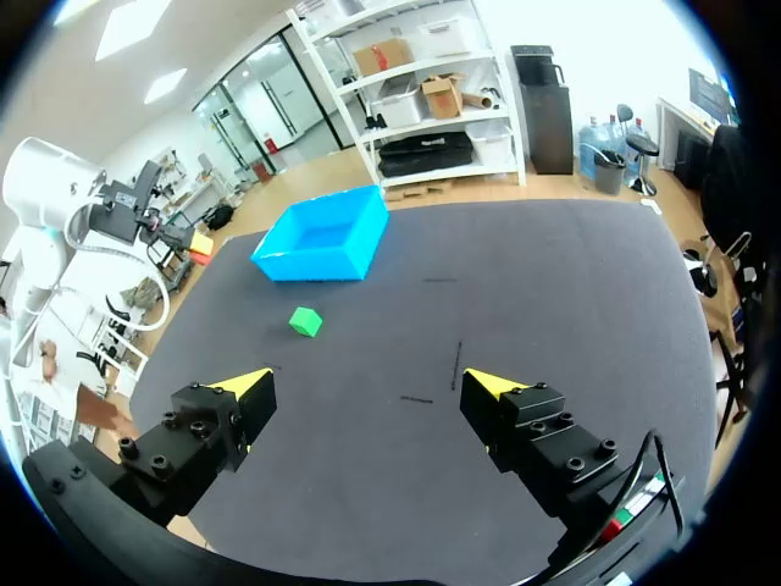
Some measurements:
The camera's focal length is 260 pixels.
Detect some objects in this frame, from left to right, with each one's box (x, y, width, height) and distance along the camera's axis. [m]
- black bag: [204, 204, 30, 27]; 3.396 m
- blue plastic bin: [250, 186, 139, 95]; 0.515 m
- green cube: [289, 306, 33, 31]; 0.353 m
- white metal shelf: [360, 106, 149, 37]; 1.255 m
- white plastic storage box: [371, 73, 56, 55]; 1.297 m
- black bag: [378, 132, 94, 45]; 1.698 m
- white metal shelf: [381, 161, 136, 27]; 1.589 m
- cardboard box: [422, 73, 42, 47]; 1.204 m
- white plastic storage box: [465, 120, 49, 45]; 1.387 m

